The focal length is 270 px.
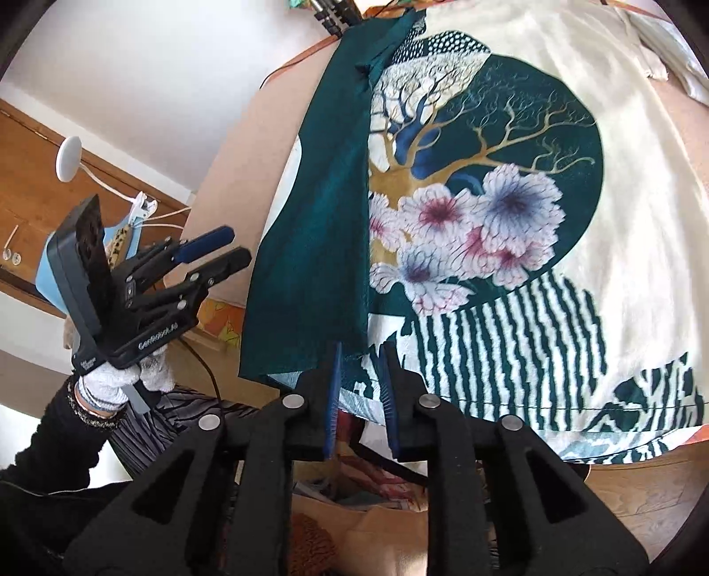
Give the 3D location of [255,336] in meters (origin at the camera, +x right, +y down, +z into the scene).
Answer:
(-0.083, 0.047, 0.209)

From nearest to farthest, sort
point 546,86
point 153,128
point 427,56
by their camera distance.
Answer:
1. point 546,86
2. point 427,56
3. point 153,128

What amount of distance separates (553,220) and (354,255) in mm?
124

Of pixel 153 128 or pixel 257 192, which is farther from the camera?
pixel 153 128

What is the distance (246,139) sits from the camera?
0.401 metres

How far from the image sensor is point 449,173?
160 millimetres

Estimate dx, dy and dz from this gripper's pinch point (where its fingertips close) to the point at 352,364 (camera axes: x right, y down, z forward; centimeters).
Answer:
(-0.4, 1.4, 2.7)

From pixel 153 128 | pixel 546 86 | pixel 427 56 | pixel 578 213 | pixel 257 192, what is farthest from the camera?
pixel 153 128

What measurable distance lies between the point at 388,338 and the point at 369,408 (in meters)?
0.044

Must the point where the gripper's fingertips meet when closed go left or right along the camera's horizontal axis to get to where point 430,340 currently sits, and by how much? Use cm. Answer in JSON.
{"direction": "right", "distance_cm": 3.7}

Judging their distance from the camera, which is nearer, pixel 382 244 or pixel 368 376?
pixel 368 376

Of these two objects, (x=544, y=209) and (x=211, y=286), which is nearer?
(x=544, y=209)

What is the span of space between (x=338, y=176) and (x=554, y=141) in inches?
6.47

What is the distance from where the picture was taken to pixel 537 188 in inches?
4.93

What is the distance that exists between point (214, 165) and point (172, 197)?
1.294 metres

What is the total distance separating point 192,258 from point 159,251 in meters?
0.041

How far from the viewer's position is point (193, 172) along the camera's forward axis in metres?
1.228

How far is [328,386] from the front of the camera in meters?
0.088

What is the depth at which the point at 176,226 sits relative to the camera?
1.356 m

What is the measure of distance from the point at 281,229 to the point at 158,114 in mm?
1103

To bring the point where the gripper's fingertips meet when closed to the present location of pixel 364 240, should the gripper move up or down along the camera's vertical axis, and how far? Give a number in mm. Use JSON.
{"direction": "up", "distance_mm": 62}

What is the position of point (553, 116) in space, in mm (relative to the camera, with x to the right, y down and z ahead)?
(136, -113, 125)

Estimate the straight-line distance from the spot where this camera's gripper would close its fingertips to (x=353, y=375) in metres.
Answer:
0.031

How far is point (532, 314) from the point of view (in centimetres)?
11.2

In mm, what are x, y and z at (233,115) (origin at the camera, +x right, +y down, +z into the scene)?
(-436, -583, 765)

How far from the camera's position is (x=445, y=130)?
0.172 meters

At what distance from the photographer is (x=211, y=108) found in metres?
0.728
